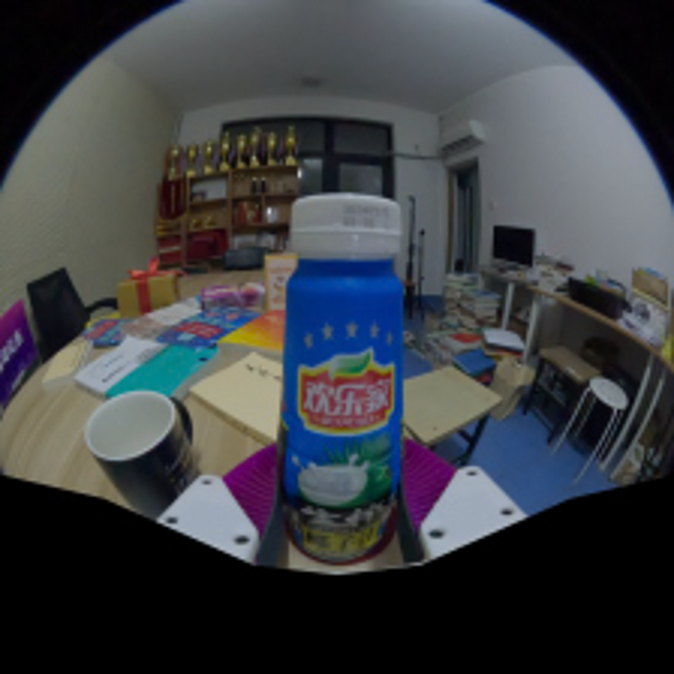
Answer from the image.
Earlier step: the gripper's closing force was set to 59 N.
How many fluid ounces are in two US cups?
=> Two US cups equal 16 US fluid ounces.
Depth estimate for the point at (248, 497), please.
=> 0.09 m
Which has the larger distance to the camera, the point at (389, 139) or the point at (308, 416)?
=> the point at (389, 139)
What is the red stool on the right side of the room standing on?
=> The stool is white; it's on a blue floor.
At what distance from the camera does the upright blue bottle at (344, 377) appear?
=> 0.09 m
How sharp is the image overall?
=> Rather soft and low-resolution.
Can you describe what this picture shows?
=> A blue bottle with a white cap stands upright between purple gripper fingers, in a cluttered office with a mug and books on a wooden table and trophies on a shelf behind.
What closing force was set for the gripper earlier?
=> 59 N
